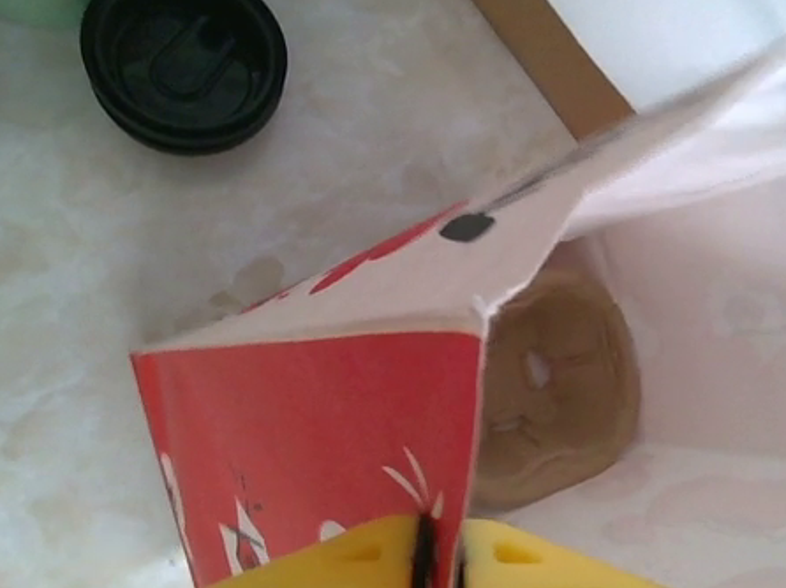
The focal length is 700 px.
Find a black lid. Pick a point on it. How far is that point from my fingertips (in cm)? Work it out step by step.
Where the fingertips would meet: pixel (441, 550), depth ≈ 9.4 cm
Black lid: pixel (184, 46), depth ≈ 33.3 cm
Ahead = object depth - fingertip depth = 33.3 - 9.4 = 23.9 cm
Right of the fingertips ≈ -12.2 cm
Down from the fingertips ≈ -15.6 cm
Distance = sqrt(ahead^2 + right^2 + down^2) = sqrt(23.9^2 + (-12.2)^2 + (-15.6)^2) = 31.0 cm
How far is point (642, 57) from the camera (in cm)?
37.6
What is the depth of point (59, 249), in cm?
32.2
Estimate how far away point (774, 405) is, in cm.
25.5
